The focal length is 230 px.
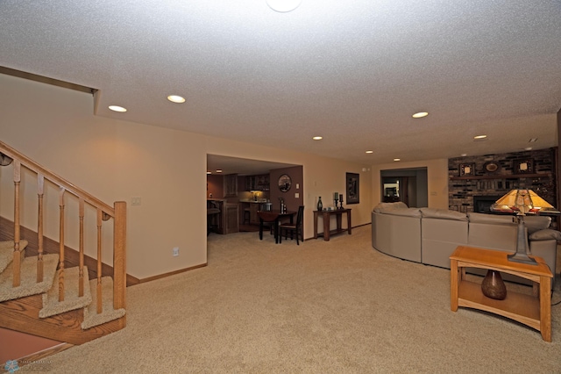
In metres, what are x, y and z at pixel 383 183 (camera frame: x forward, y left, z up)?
(8.74, -3.92, 0.12)

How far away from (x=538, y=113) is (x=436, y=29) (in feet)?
8.40

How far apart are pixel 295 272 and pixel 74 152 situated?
312cm

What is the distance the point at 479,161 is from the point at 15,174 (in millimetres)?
8354

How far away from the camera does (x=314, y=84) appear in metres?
1.90

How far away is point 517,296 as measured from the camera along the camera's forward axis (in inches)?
90.6

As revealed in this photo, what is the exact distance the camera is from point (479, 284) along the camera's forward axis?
268 cm

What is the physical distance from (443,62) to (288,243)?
4220mm

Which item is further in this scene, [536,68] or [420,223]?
[420,223]

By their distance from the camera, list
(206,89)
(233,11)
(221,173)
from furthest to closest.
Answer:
(221,173) > (206,89) > (233,11)

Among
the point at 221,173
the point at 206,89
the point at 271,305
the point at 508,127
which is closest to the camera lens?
the point at 206,89

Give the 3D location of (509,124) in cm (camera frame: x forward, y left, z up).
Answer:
(308, -307, 84)

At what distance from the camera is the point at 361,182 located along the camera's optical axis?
7352 millimetres

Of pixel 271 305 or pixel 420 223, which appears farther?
pixel 420 223

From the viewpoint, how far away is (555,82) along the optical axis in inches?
73.9

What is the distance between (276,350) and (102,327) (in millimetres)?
1466

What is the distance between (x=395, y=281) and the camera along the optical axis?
2994mm

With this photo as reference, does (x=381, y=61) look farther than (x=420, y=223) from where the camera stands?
No

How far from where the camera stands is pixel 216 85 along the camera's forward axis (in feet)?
6.26

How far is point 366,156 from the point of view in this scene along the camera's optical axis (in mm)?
5879

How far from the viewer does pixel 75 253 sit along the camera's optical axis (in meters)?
2.52

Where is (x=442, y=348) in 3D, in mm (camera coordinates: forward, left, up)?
(1744, -1228, -1228)

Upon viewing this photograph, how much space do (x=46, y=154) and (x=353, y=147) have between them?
4.52 metres
